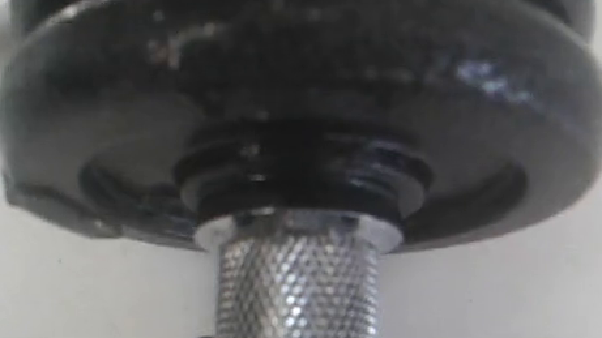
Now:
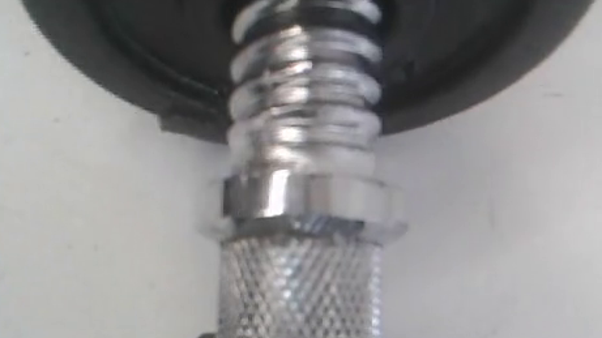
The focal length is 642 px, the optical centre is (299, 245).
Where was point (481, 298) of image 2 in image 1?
out of view
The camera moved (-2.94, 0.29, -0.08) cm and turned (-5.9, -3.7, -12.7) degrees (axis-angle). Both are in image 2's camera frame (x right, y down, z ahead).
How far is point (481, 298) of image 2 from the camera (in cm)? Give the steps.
Same point in image 1: out of view, so can't triangulate
Depth ≈ 17.1 cm
